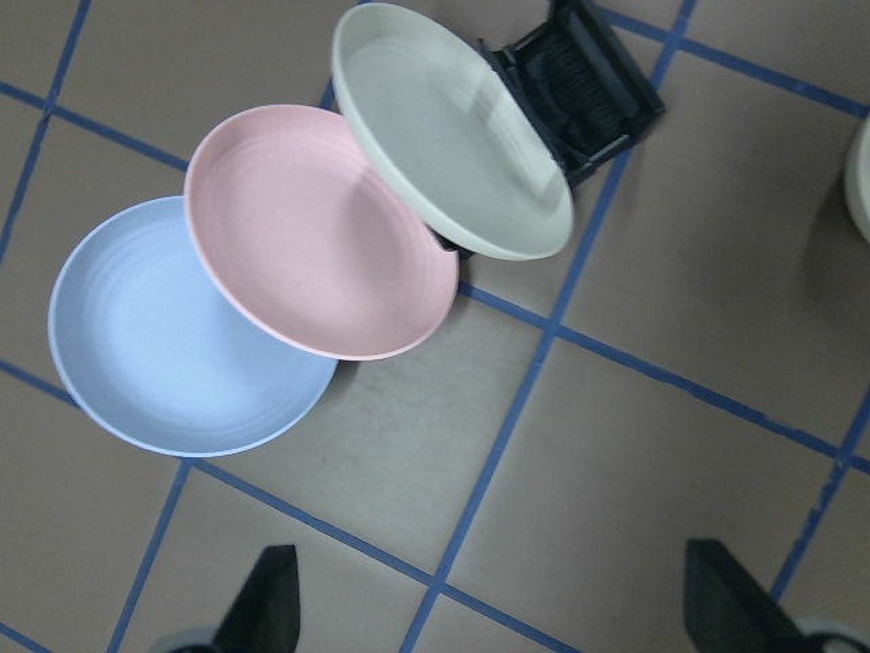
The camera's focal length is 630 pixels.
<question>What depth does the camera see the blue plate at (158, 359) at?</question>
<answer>Roughly 19.1 inches</answer>
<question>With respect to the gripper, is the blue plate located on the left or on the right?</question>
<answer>Left</answer>
